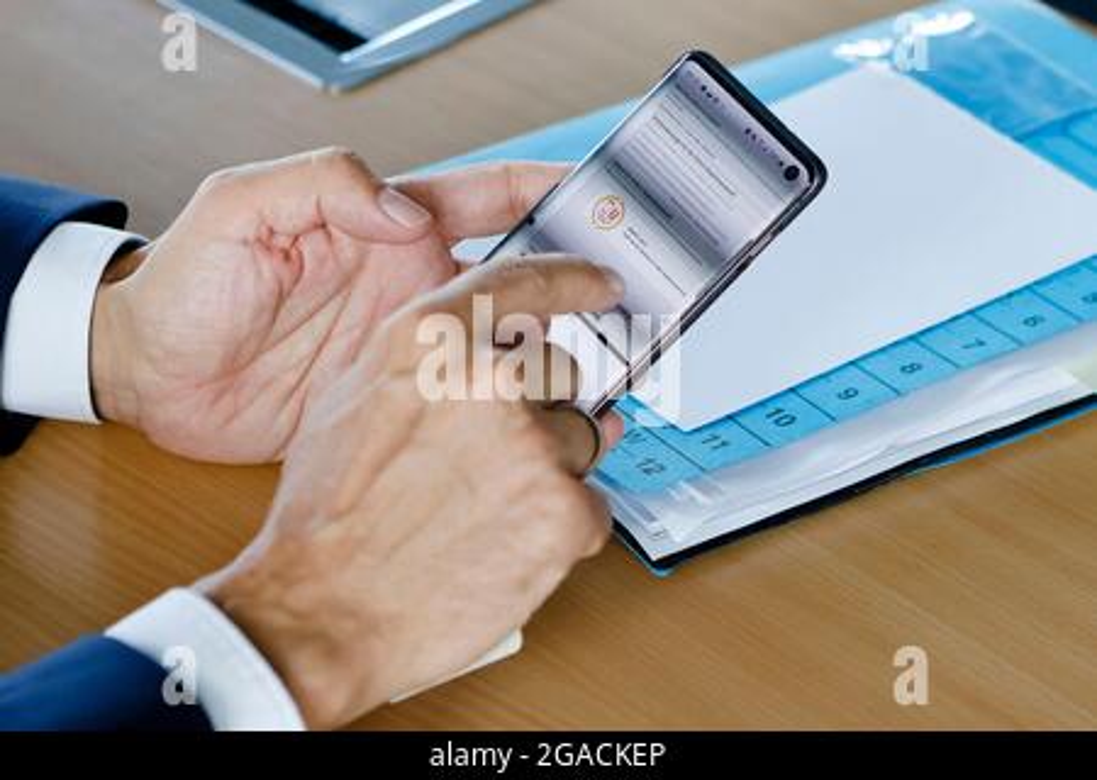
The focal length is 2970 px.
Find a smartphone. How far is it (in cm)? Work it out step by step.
Pixel: (669, 215)
Endpoints: (578, 403), (752, 96)
Span in pixels = sqrt((752 - 578)^2 + (403 - 96)^2) = 353 px
Physical span: about 12.5 cm
Depth = focal length * physical span / span in pixels = 2970 * 12.5 / 353 = 105.2 cm
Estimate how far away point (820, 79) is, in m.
1.269
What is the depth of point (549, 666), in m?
1.018
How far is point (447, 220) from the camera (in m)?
1.131
